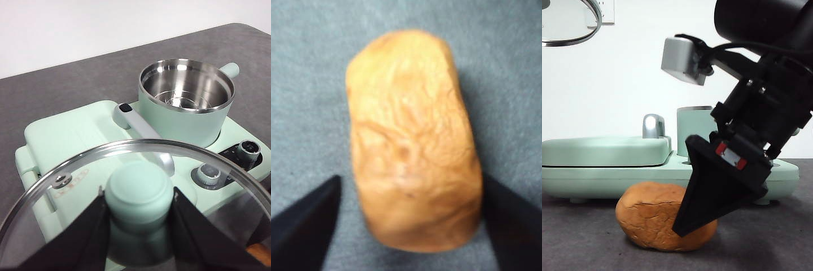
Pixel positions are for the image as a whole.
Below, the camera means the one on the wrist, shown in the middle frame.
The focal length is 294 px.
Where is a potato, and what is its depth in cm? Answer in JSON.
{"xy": [415, 167], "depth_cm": 10.3}
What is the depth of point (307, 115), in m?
0.156
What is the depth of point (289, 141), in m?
0.152
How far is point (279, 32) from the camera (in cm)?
16.7
